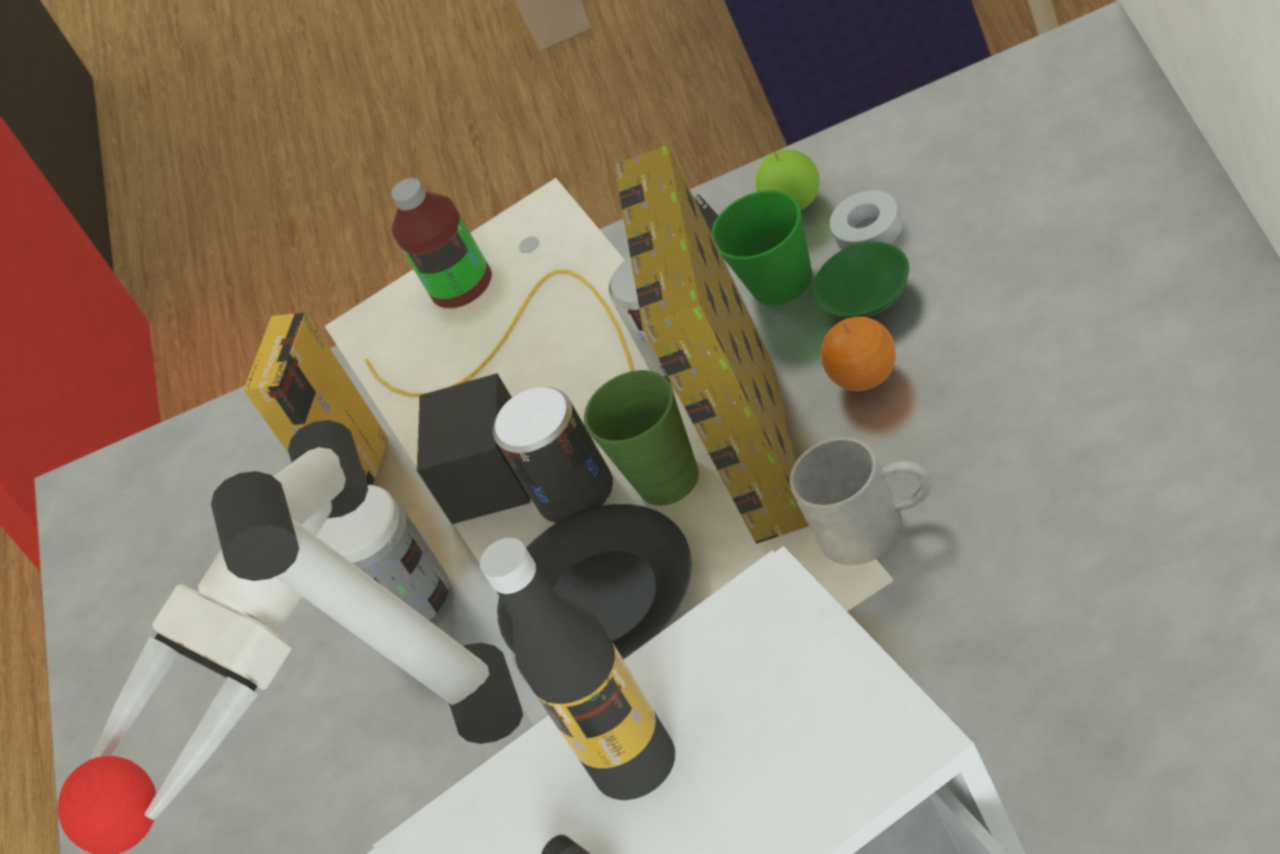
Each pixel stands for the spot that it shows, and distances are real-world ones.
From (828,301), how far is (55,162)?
211.5cm

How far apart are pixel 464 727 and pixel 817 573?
344mm

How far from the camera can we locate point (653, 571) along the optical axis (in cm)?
224.0

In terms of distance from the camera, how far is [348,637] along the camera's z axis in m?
2.33

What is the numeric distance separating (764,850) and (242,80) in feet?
9.82

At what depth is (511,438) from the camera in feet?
7.39

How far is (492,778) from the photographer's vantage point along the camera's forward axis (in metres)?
1.79

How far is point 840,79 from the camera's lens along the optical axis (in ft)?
11.76

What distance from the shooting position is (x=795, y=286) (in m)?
2.39

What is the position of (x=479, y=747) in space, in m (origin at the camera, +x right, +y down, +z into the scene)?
(-0.135, 0.269, 2.188)

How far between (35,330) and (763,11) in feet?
3.51

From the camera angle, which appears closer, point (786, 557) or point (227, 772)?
point (786, 557)

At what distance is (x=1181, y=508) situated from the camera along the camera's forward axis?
208.9 centimetres

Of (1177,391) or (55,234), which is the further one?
(55,234)

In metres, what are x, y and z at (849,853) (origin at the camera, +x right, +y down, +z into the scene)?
(0.134, 0.273, 1.665)

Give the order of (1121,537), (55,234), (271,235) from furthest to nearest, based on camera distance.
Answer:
(271,235) → (55,234) → (1121,537)

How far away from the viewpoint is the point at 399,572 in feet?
7.38
